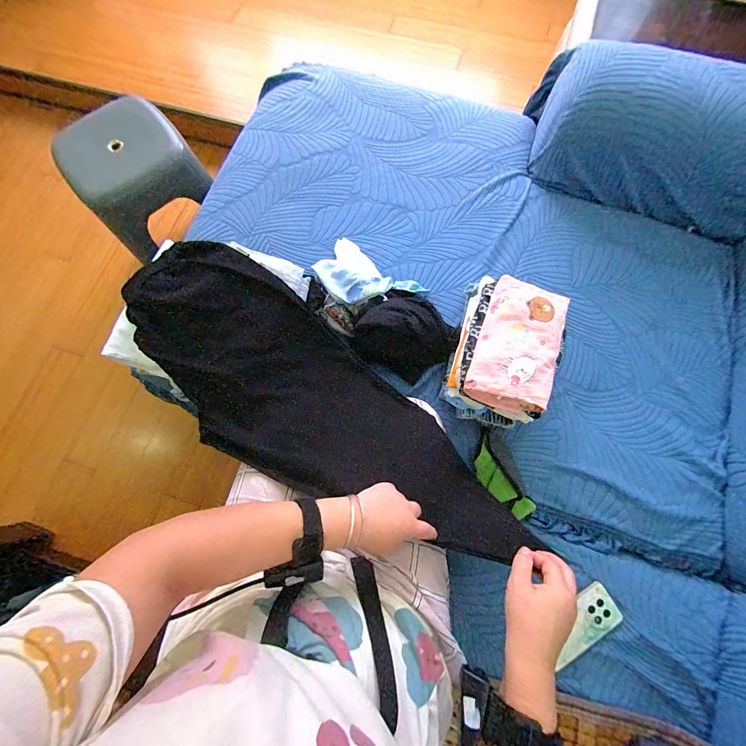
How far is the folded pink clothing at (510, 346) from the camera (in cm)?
57.9
